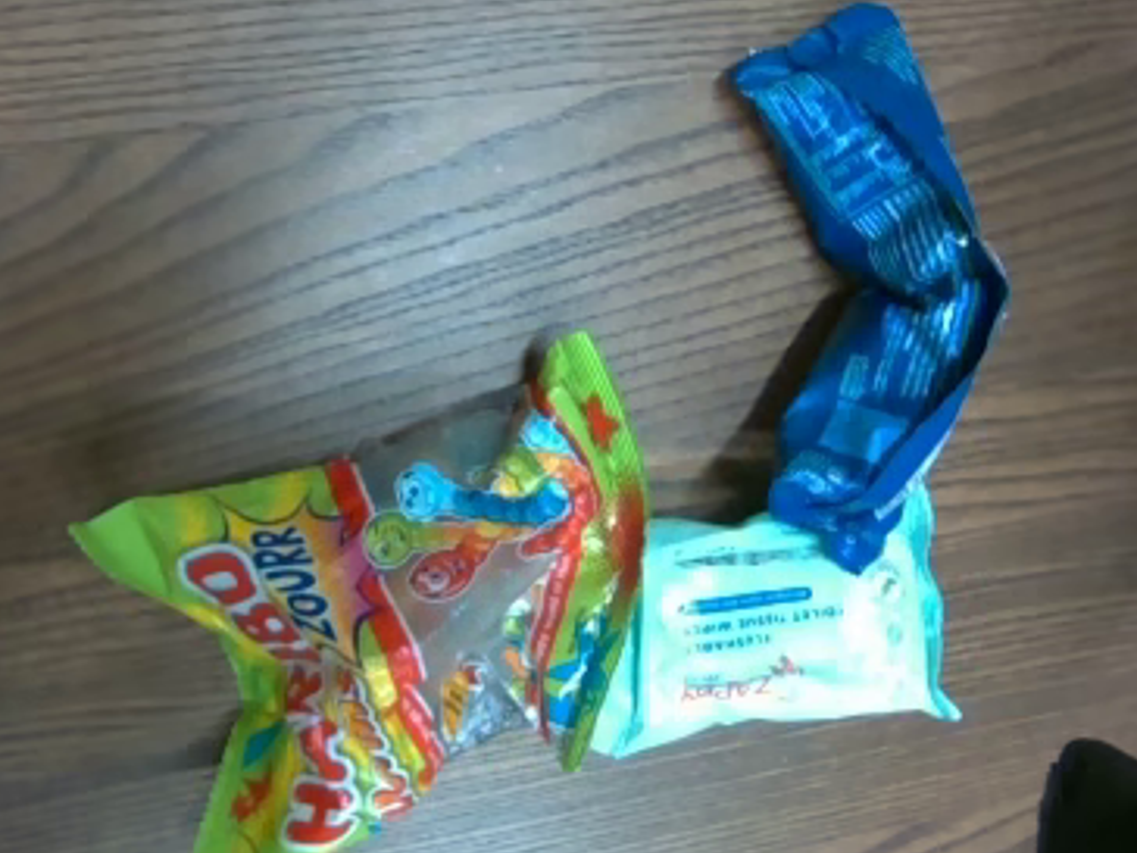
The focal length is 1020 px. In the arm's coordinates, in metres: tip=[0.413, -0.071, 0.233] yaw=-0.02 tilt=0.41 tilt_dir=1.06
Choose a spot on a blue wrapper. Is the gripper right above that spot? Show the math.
Blue wrapper: at (838, 92)
Where the gripper would land: (348, 482)
Offset right in the picture: about 0.152 m
Offset up in the picture: about 0.120 m
Picture right, in the arm's axes = (cos(yaw), sin(yaw)) = (cos(-0.02), sin(-0.02)) = (1.000, -0.020)
Picture up, in the arm's axes = (-sin(yaw), cos(yaw)) = (0.020, 1.000)
Move = offset right * picture right + offset up * picture up = 0.152 * (1.000, -0.020) + 0.120 * (0.020, 1.000) = (0.154, 0.117) m
Target = tip + move = (0.413, -0.071) + (0.154, 0.117) = (0.567, 0.046) m
Length of the move = sqrt(0.154^2 + 0.117^2) = 0.193 m
Lined up (within 0.02 m)? 0.193 >= 0.02, so no
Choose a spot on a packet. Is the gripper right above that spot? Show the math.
Packet: at (776, 638)
Where the gripper would land: (348, 482)
Offset right in the picture: about 0.139 m
Offset up in the picture: about -0.054 m
Picture right, in the arm's axes = (cos(yaw), sin(yaw)) = (cos(-0.02), sin(-0.02)) = (1.000, -0.020)
Picture up, in the arm's axes = (-sin(yaw), cos(yaw)) = (0.020, 1.000)
Move = offset right * picture right + offset up * picture up = 0.139 * (1.000, -0.020) + (-0.054) * (0.020, 1.000) = (0.138, -0.057) m
Target = tip + move = (0.413, -0.071) + (0.138, -0.057) = (0.551, -0.128) m
Length of the move = sqrt(0.138^2 + (-0.057)^2) = 0.149 m
Lined up (within 0.02 m)? 0.149 >= 0.02, so no
